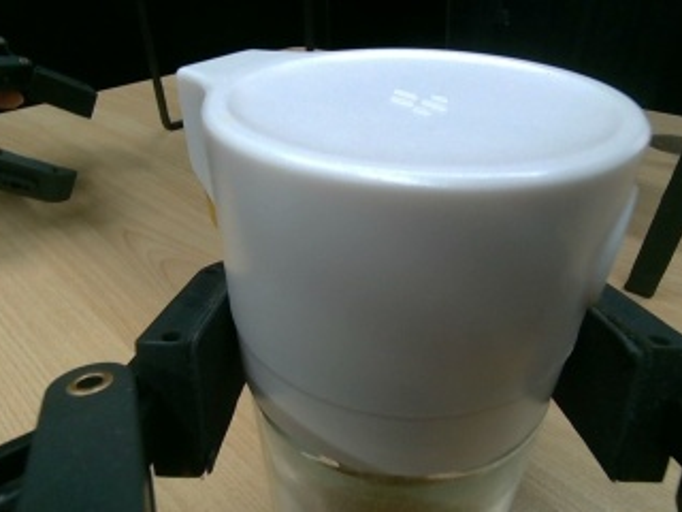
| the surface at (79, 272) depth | 0.226 meters |
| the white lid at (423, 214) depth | 0.050 meters |
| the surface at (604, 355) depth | 0.074 meters |
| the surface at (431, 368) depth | 0.061 meters |
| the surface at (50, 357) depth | 0.182 meters |
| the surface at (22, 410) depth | 0.163 meters |
